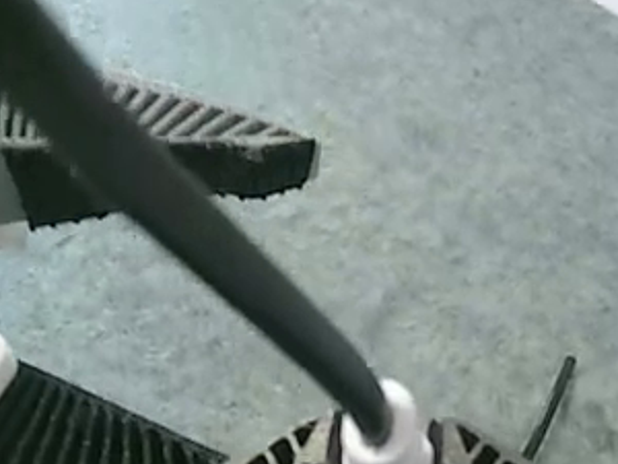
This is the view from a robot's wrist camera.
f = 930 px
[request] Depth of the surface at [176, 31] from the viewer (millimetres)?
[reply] 638 mm
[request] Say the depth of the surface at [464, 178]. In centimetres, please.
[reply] 52.0 cm
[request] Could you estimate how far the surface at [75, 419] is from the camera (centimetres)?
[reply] 14.2 cm
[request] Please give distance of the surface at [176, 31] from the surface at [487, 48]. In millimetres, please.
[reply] 205 mm
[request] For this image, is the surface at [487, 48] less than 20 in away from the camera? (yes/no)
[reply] no
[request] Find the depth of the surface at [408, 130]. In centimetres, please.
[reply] 55.3 cm
